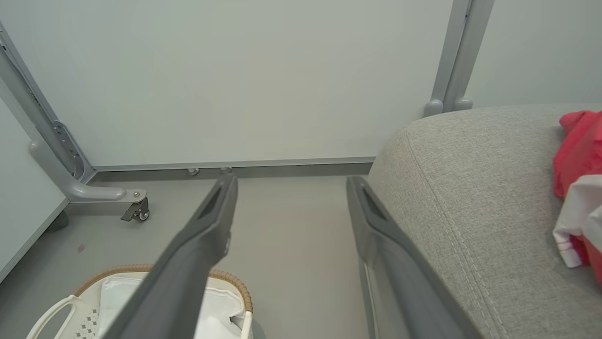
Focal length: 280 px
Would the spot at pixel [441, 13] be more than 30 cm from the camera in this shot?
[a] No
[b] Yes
[b] Yes
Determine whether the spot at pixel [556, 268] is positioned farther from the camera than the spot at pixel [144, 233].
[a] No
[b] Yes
[a] No
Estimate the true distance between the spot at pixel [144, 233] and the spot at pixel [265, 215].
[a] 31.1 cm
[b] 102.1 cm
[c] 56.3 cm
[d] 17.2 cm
[a] 31.1 cm
